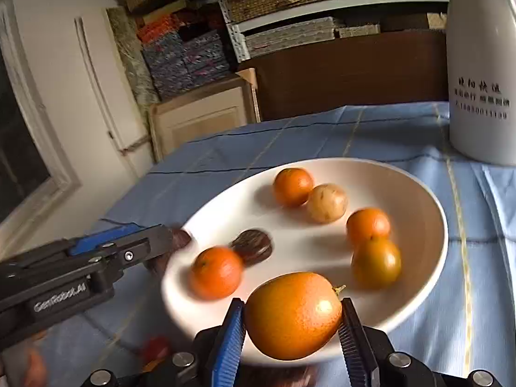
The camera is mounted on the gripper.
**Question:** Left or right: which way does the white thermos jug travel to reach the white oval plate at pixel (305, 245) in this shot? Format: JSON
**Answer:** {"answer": "left"}

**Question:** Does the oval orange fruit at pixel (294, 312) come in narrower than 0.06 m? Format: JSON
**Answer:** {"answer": true}

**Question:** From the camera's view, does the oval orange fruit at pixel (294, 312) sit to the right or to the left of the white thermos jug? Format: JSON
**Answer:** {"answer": "left"}

